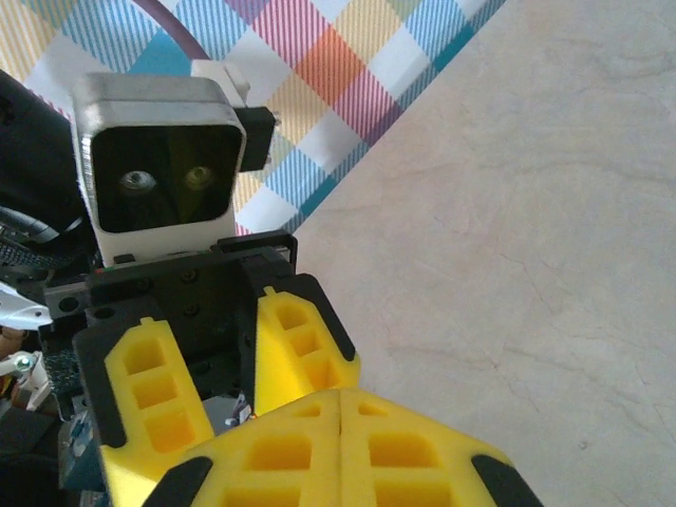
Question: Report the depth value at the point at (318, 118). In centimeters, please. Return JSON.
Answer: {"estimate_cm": 70.3}

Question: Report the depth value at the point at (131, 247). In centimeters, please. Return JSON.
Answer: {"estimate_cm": 15.0}

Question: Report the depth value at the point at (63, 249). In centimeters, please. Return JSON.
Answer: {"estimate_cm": 19.5}

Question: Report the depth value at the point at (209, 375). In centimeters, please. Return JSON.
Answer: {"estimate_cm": 17.2}

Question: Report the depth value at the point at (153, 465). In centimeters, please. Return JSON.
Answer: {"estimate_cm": 9.9}

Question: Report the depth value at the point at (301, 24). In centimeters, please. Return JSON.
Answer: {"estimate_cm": 61.9}

